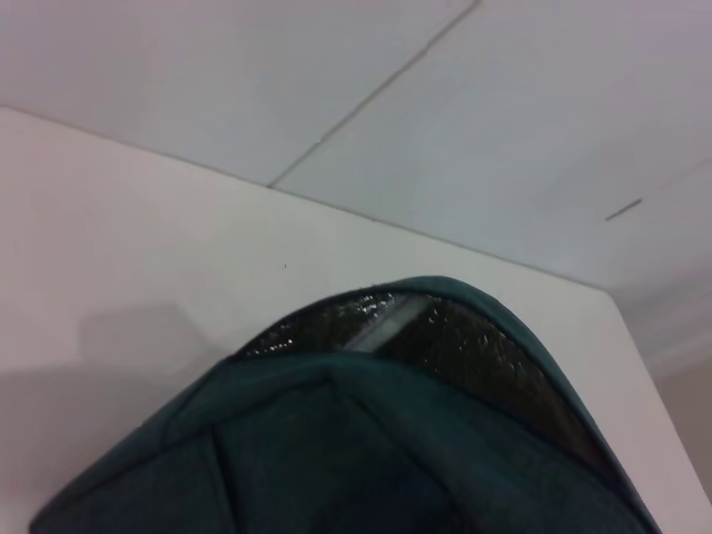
Q: Guess how far point [648, 18] is from the lens.
A) 63.7 cm
B) 44.6 cm
C) 91.2 cm
A: B)
Q: I want to know how far point [78, 300] is from the camera.
A) 76.3 cm
B) 16.2 cm
C) 35.1 cm
A: C)
Q: In this picture, how far from the camera is point [59, 381]?
A) 58.5 cm
B) 17.9 cm
C) 32.3 cm
A: C)
Q: Is the separation between point [413, 177] and the camera under 30 cm?
A) No
B) Yes
A: A)
Q: Q: distance between point [648, 18] and point [413, 177]?
A) 9.7 cm
B) 19.9 cm
A: B)
Q: Order point [607, 81] and point [116, 186] by distance to the camera: which is closest?
A) point [116, 186]
B) point [607, 81]
A: A)
